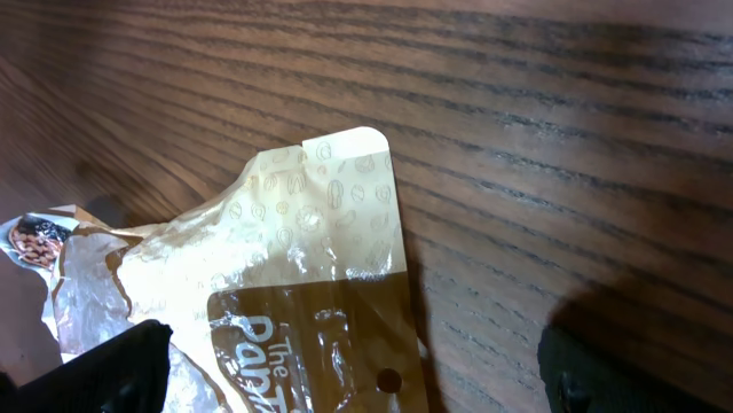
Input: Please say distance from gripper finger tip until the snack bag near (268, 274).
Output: 3.8 centimeters
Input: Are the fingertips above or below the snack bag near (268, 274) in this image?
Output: below
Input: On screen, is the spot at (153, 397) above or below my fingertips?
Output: below
